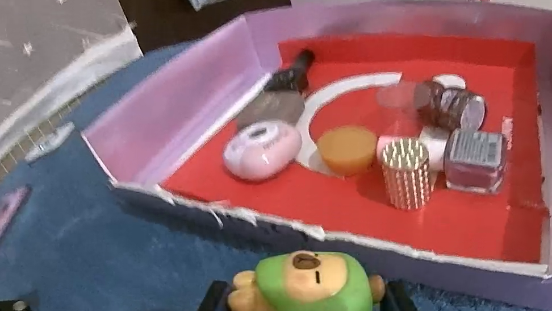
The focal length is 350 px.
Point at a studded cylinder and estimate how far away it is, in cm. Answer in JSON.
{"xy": [406, 175], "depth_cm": 17.1}
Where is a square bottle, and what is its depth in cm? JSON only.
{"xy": [476, 161], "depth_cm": 16.9}
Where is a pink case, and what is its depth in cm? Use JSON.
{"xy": [261, 158], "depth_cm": 21.9}
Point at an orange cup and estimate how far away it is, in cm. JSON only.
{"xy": [346, 150], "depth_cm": 21.3}
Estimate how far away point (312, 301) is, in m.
0.104
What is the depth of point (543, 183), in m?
0.171
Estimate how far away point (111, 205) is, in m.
0.267
